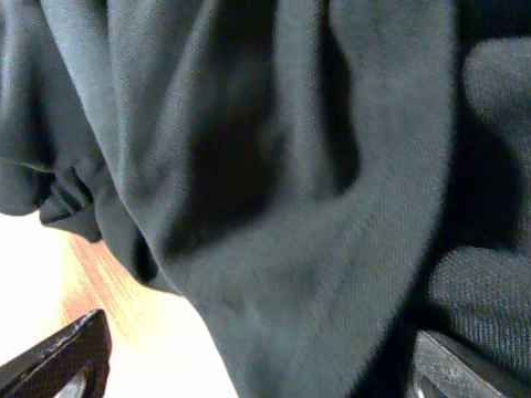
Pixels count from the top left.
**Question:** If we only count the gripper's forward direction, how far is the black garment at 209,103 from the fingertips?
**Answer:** 0.9 in.

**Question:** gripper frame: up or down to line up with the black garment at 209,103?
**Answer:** Up.

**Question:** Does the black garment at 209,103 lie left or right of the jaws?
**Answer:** Left.

